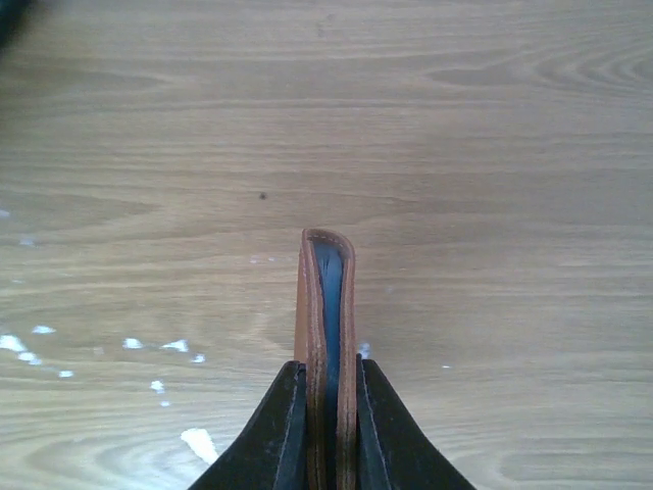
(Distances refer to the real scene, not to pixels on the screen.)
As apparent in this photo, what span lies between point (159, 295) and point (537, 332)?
0.648 ft

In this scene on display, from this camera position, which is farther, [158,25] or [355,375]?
[158,25]

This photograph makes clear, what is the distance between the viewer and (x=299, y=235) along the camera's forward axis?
210mm

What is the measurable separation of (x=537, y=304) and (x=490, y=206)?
0.056m

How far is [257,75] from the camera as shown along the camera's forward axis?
218 millimetres

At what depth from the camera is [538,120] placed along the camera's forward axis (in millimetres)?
214

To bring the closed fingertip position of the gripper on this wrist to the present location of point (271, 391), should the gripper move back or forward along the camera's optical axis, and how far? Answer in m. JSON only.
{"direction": "back", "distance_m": 0.019}

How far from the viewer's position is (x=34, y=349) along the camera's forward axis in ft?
0.681

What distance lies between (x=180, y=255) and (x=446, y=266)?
0.459ft

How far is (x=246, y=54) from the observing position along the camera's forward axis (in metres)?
0.219

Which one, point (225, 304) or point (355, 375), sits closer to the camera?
point (355, 375)

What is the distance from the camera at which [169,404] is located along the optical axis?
8.04 inches

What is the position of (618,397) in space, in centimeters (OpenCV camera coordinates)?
(14.9, 7.7, 20.2)

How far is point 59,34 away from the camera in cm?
22.2

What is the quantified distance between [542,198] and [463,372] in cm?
10.0

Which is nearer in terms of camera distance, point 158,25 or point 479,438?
point 479,438

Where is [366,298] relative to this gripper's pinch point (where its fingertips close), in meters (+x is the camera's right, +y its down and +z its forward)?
(0.020, -0.006, 0.112)

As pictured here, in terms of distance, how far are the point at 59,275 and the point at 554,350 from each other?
26.3 cm

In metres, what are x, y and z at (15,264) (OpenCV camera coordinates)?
(-0.167, 0.010, 0.212)

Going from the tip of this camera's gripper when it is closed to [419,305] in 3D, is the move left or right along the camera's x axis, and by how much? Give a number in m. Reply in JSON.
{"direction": "right", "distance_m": 0.047}

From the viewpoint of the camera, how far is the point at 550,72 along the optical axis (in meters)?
0.216

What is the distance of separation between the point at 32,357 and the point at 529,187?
0.910 feet

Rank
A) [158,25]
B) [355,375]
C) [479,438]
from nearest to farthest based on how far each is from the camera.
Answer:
[355,375] < [479,438] < [158,25]

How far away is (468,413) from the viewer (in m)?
0.202

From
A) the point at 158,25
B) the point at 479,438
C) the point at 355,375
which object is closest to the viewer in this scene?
the point at 355,375

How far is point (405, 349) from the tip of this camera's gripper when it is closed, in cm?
11.8

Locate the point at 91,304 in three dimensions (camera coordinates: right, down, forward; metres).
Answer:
(-0.125, 0.031, 0.209)
